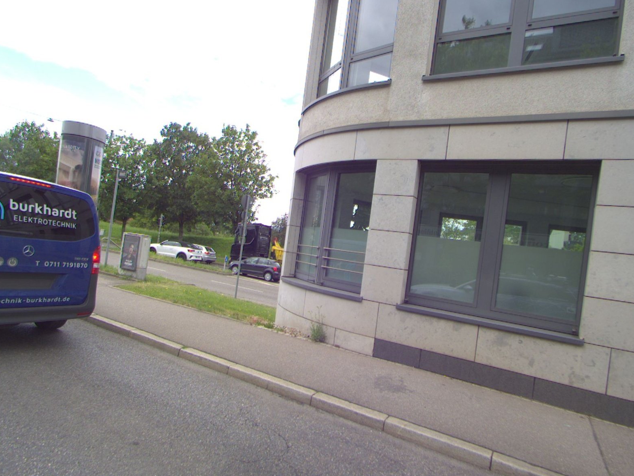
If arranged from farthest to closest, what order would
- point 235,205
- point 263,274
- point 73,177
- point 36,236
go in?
point 235,205, point 263,274, point 73,177, point 36,236

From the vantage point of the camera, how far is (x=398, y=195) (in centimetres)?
574

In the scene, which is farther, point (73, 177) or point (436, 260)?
point (73, 177)

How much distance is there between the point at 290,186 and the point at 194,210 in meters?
39.3

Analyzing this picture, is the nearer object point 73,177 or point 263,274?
point 73,177

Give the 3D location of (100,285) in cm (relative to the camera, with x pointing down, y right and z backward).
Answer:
(58, -271, -492)

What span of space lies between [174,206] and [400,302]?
124ft

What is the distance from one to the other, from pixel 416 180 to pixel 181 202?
37.6m

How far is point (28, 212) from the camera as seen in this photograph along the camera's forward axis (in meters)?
4.16

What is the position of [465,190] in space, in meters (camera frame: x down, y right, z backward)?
(-0.94, 3.02, -8.25)

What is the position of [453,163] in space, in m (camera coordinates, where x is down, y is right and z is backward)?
(-0.97, 1.87, -5.53)

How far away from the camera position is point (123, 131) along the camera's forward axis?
1485 inches

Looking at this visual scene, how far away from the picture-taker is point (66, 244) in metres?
4.49

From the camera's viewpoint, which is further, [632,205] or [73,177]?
[73,177]

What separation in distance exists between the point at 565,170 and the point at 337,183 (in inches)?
127

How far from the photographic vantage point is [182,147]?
45.4 meters

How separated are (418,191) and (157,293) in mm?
6262

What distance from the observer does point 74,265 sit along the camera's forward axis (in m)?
4.58

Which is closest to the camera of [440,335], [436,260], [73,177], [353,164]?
[440,335]

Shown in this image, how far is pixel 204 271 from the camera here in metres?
25.3

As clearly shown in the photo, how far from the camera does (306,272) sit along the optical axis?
7.33m

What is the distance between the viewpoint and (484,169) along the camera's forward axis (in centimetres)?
541

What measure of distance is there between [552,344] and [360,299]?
243 cm
